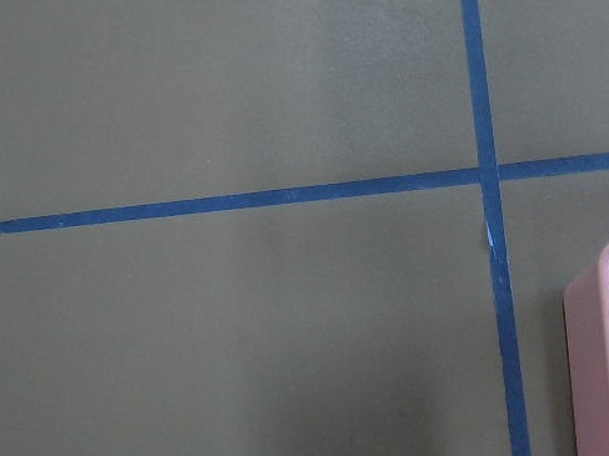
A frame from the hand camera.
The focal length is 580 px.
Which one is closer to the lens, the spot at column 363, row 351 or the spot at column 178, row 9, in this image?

Should be the spot at column 363, row 351.

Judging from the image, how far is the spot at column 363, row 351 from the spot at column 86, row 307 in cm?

My estimate is 19.0cm.

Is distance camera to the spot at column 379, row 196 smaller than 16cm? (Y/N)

N

